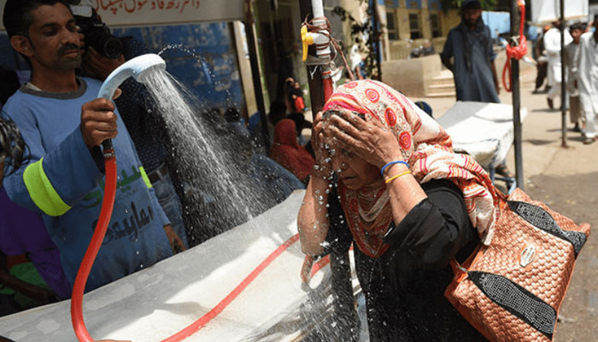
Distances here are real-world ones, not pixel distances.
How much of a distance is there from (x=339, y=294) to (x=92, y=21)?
5.79ft

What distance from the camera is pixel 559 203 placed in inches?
178

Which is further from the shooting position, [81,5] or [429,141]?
[81,5]

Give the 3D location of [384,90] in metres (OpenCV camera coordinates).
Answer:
(0.26, -0.25, 1.35)

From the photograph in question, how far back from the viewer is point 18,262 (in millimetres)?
2281

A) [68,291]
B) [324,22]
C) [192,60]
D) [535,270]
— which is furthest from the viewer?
[192,60]

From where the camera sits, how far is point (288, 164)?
3.54 metres

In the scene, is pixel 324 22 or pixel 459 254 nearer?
pixel 459 254

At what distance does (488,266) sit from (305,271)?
65cm

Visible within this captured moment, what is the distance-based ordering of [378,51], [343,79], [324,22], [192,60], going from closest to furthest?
[324,22] < [192,60] < [378,51] < [343,79]

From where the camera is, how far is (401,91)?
505 inches

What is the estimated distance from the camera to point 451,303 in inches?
56.1

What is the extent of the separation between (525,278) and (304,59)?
1105 mm

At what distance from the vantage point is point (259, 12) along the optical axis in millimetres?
11086

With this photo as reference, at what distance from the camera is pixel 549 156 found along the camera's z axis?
20.4ft

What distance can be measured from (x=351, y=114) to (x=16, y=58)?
2.46 meters

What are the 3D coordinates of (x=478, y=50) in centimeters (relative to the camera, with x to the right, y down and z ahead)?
(205, -137, 507)

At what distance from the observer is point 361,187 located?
1450mm

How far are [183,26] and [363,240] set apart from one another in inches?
155

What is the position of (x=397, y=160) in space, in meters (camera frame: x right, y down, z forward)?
(0.28, -0.03, 1.27)

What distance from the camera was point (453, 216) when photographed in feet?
4.09

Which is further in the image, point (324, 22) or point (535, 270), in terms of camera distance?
point (324, 22)

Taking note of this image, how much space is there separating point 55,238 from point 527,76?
17.0 meters
